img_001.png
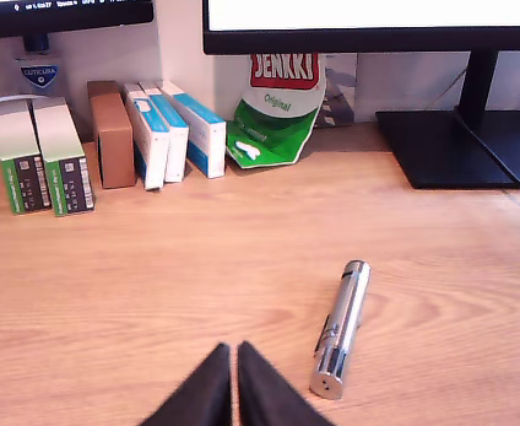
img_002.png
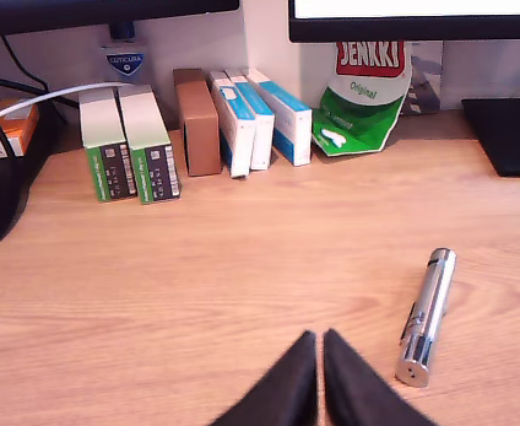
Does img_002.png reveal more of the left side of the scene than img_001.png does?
yes
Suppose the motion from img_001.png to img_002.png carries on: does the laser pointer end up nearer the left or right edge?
right
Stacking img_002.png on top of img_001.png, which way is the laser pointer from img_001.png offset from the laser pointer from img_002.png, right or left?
left
